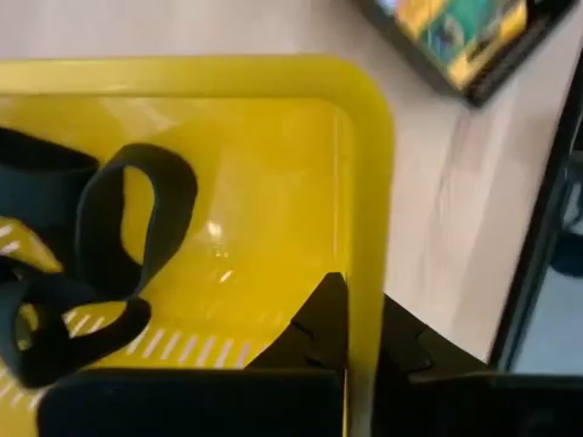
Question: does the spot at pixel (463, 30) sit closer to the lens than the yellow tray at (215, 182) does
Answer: No

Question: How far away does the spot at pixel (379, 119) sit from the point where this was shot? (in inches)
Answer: Somewhere near 2.5 inches.

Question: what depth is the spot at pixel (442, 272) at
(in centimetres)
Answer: 36.2 centimetres from the camera.

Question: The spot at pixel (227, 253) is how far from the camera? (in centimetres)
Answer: Its depth is about 18.7 centimetres.

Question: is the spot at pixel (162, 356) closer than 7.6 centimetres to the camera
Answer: No

